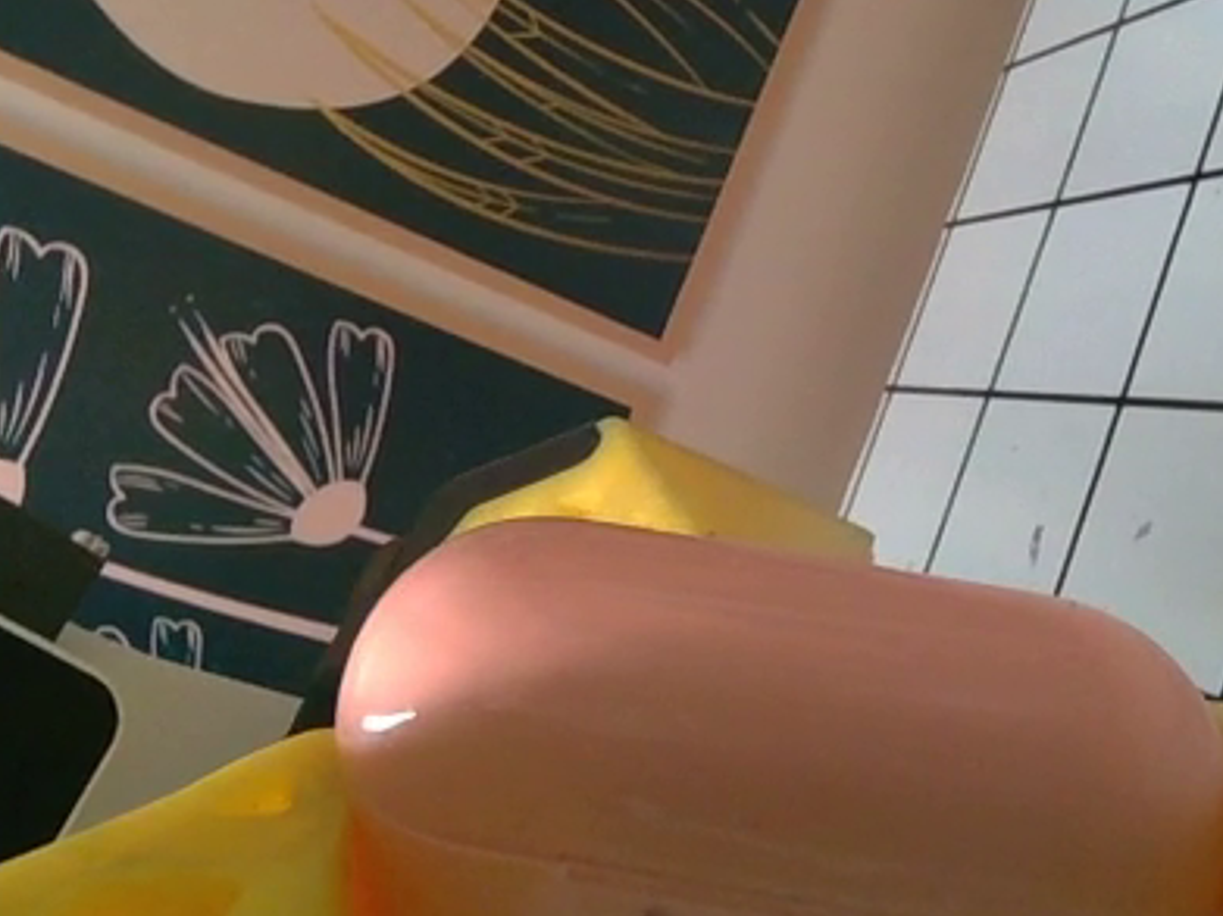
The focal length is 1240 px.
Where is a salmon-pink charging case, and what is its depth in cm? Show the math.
Position in the image: (724, 817)
Edge pixels: (344, 759), (1222, 894)
Apparent size = sqrt((1222 - 344)^2 + (894 - 759)^2) = 888 px
Real size ≈ 5.5 cm
Depth = focal length * real size / apparent size = 1240 * 5.5 / 888 = 7.7 cm
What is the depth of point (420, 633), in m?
0.078
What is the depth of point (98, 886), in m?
0.071
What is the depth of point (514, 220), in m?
0.700
